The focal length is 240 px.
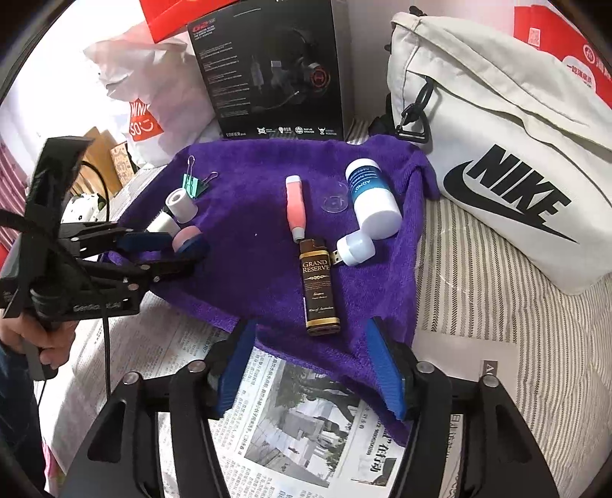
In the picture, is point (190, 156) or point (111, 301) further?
point (190, 156)

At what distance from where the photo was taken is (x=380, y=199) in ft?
0.57

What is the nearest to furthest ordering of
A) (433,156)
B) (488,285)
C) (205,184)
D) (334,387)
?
(334,387) < (488,285) < (433,156) < (205,184)

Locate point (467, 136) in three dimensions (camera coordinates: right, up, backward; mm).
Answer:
(129, 102, -142)

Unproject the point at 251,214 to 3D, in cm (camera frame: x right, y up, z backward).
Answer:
(-6.1, 4.7, -23.4)

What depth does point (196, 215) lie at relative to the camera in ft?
0.82

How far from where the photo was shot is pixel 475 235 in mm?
189

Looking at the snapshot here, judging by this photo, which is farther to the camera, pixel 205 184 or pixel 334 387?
pixel 205 184

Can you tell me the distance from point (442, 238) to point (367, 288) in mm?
93

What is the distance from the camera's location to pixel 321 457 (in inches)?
4.42

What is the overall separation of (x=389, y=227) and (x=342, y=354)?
109 mm

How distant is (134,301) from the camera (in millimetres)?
118

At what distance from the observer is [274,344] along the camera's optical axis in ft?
0.41

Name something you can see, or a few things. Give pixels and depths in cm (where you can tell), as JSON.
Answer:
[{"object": "pink pen", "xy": [296, 208], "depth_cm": 21.2}, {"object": "small white cap", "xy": [355, 249], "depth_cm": 16.7}, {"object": "brown Grand Reserve lighter", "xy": [317, 287], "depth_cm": 16.7}, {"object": "clear lid", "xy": [334, 199]}, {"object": "white Nike bag", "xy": [497, 153], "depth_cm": 12.8}]

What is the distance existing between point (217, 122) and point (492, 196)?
412 mm

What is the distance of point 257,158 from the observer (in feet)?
0.90

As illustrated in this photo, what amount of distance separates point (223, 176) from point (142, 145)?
0.668ft

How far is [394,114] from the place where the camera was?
209 mm
